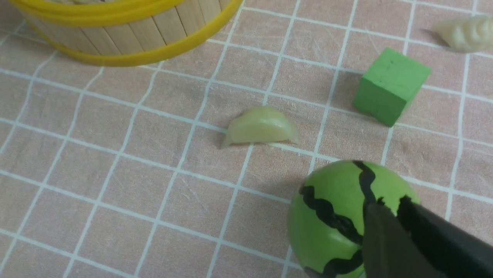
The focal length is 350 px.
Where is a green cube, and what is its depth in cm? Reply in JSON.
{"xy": [396, 75], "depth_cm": 24.0}
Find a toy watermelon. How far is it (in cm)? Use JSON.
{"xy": [351, 183], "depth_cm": 18.1}
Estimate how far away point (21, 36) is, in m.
0.320
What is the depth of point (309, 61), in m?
0.292
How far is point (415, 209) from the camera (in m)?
0.101
